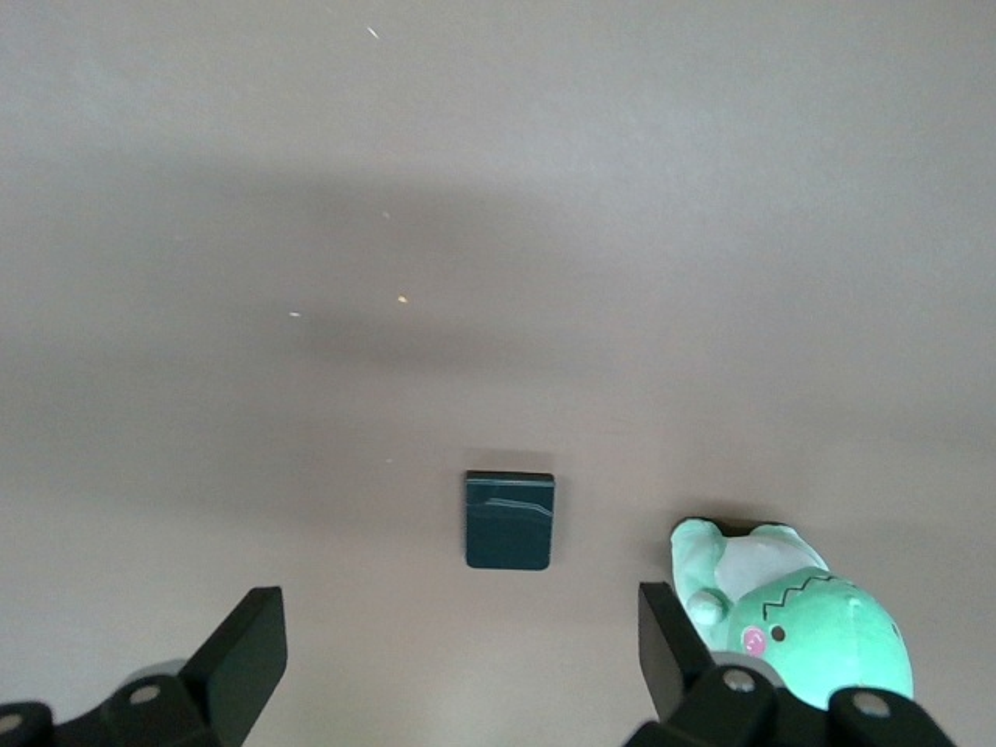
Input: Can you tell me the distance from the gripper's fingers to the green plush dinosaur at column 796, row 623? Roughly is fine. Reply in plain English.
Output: The Euclidean distance from the gripper fingertips to the green plush dinosaur at column 796, row 623 is 27cm.
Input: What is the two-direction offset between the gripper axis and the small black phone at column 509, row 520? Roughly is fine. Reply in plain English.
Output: The sideways and vertical offset from the gripper's axis to the small black phone at column 509, row 520 is 2cm right and 9cm down.
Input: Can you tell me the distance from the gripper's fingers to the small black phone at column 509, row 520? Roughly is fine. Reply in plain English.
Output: The Euclidean distance from the gripper fingertips to the small black phone at column 509, row 520 is 33cm.
